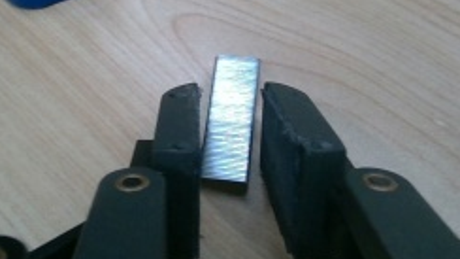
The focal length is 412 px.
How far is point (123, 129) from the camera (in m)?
0.121
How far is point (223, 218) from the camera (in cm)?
10.6
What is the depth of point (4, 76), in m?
0.135
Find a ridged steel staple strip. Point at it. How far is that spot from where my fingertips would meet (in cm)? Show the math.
Where the fingertips would meet: at (231, 122), depth ≈ 11.2 cm
Ridged steel staple strip: at (230, 120), depth ≈ 9.7 cm
Forward = object depth - fingertip depth = 9.7 - 11.2 = -1.5 cm
Right of the fingertips ≈ -0.1 cm
Down from the fingertips ≈ -0.1 cm
Total distance = √(forward² + right² + down²) = √((-1.5)² + (-0.1)² + (-0.1)²) = 1.5 cm
